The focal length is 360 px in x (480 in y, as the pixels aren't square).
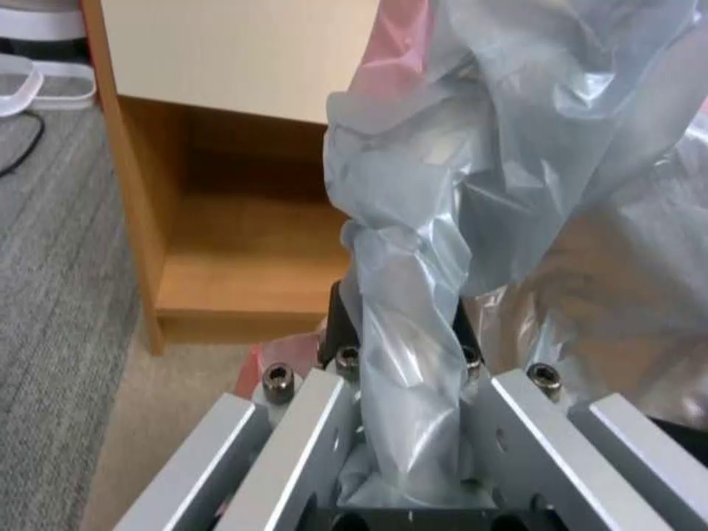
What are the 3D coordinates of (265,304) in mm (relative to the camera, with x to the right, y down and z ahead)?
(-118, 39, 472)

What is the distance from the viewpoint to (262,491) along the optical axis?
66 millimetres

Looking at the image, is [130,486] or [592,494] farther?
[130,486]

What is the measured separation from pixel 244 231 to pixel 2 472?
32.6 cm

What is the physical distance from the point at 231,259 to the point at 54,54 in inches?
26.97

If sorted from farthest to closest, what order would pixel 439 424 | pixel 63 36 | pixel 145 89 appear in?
pixel 63 36, pixel 145 89, pixel 439 424

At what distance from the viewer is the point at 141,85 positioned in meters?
0.30

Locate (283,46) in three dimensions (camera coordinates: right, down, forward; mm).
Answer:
(-60, -135, 296)

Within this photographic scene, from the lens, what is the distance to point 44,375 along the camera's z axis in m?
0.43

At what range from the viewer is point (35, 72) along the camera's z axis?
28.27 inches

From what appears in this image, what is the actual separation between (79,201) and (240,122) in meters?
0.29

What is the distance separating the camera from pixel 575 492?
0.212 feet

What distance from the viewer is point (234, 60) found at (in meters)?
0.30

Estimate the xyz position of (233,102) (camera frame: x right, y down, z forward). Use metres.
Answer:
(-0.108, -0.107, 0.316)

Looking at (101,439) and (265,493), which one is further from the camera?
(101,439)

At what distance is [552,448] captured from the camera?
0.07m

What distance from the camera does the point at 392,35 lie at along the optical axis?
0.11 m

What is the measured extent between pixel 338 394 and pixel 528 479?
0.04m

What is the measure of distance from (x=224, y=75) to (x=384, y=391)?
0.915 feet

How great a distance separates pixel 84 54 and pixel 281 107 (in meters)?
0.81

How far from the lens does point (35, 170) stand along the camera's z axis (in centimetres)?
61.4

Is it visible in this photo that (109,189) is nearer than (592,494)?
No

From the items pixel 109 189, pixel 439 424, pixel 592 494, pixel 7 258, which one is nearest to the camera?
pixel 592 494
